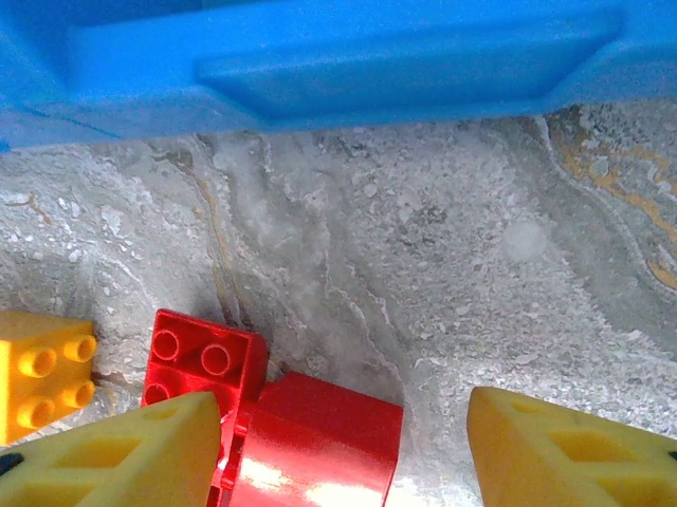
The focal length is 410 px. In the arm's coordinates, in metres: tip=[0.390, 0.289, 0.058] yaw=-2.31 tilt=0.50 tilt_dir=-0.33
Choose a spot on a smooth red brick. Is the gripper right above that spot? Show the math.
Smooth red brick: pixel (317, 444)
Spot straight below the gripper: (369, 367)
Gap right in the image ≈ -0.008 m
Gap up in the image ≈ -0.010 m
Image right, in the arm's axes = (cos(yaw), sin(yaw)) = (cos(-2.31), sin(-2.31)) = (-0.674, -0.739)
Image up, in the arm's axes = (-sin(yaw), cos(yaw)) = (0.739, -0.674)
Move = gap right × image right + gap up × image up = -0.008 × (-0.674, -0.739) + (-0.010) × (0.739, -0.674) = (-0.002, 0.013) m
New position = tip + move = (0.390, 0.289) + (-0.002, 0.013) = (0.388, 0.302) m
Distance to move = √((-0.002)² + 0.013²) = 0.013 m
Lined up (within 0.02 m)? 0.013 < 0.02, so yes
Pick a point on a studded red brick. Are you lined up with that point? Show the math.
Studded red brick: pixel (201, 364)
Spot straight below the gripper: (369, 367)
Gap right in the image ≈ -0.047 m
Gap up in the image ≈ 0.004 m
Image right, in the arm's axes = (cos(yaw), sin(yaw)) = (cos(-2.31), sin(-2.31)) = (-0.674, -0.739)
Image up, in the arm's axes = (-sin(yaw), cos(yaw)) = (0.739, -0.674)
Move = gap right × image right + gap up × image up = -0.047 × (-0.674, -0.739) + 0.004 × (0.739, -0.674) = (0.035, 0.032) m
New position = tip + move = (0.390, 0.289) + (0.035, 0.032) = (0.425, 0.321) m
Distance to move = √(0.035² + 0.032²) = 0.047 m
Lined up (within 0.02 m)? 0.047 ≥ 0.02, so no
